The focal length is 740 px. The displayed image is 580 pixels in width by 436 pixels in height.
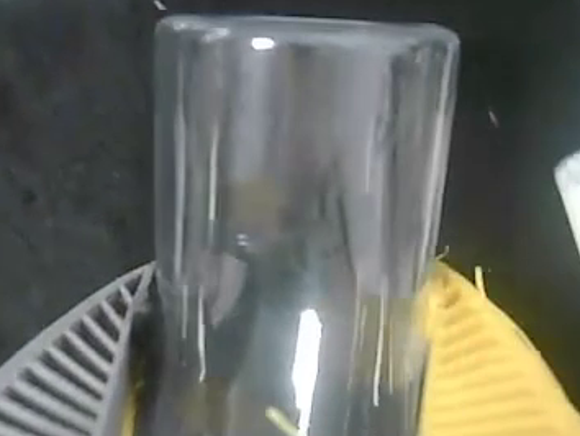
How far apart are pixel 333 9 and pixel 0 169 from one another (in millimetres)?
69

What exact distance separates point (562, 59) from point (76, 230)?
0.095 m

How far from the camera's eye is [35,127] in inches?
5.41

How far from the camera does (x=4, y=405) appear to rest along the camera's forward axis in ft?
0.311

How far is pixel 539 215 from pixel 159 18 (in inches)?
3.10

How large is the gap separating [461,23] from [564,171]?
32mm

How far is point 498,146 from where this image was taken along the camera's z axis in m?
0.137

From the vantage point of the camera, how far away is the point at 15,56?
0.440ft

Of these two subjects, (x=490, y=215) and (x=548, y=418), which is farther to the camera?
(x=490, y=215)

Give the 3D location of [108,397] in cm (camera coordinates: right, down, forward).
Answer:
(-2.5, 2.4, 10.1)

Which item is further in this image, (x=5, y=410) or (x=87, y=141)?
(x=87, y=141)

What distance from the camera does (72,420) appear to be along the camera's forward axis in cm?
9.7

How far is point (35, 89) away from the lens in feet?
0.445

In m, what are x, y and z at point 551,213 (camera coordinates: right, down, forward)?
(0.048, -0.001, 0.141)

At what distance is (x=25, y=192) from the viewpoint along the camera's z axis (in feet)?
0.462

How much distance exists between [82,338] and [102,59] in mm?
53

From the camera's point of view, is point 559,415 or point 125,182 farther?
point 125,182

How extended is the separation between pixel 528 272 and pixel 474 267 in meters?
0.010

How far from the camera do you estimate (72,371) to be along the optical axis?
4.06 inches

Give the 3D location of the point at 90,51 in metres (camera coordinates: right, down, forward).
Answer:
(-0.036, -0.030, 0.134)

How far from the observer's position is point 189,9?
0.131 metres
